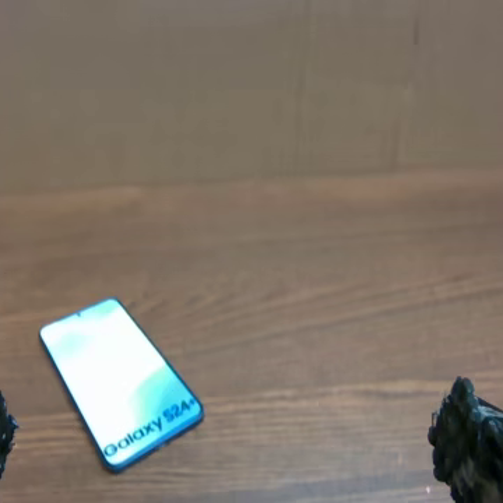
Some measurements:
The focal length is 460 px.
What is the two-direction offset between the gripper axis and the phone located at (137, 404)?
Left 6.7 cm and down 17.0 cm.
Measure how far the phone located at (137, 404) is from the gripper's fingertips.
25.3 cm.
